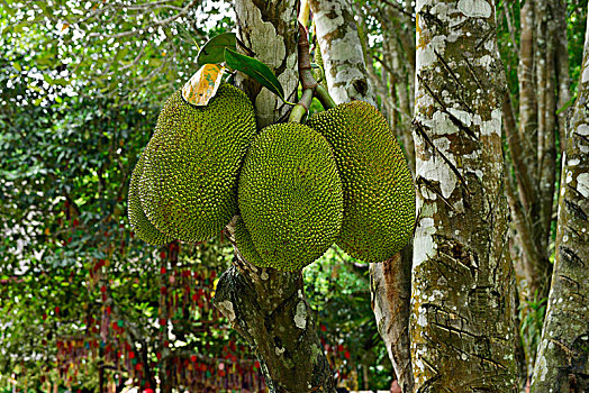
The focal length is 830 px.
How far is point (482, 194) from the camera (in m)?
1.89
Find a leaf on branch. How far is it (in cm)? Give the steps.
Position in the image: (255, 72)
Endpoints: (225, 51), (292, 103)
Size in the image = sqrt((292 - 225)**2 + (103 - 51)**2) = 85 px
Actual size ~ 17.0 cm
Distance = focal length * actual size / size in the image = 830 * 17.0 / 85 = 166.0 cm
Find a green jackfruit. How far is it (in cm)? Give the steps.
Position in the image: (369, 181)
Endpoints: (350, 102), (388, 257)
Size in the image = sqrt((388 - 350)**2 + (257 - 102)**2) = 160 px
Actual size ~ 34.0 cm
Distance = focal length * actual size / size in the image = 830 * 34.0 / 160 = 176.4 cm
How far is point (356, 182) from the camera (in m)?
1.75
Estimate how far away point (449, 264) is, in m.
1.87
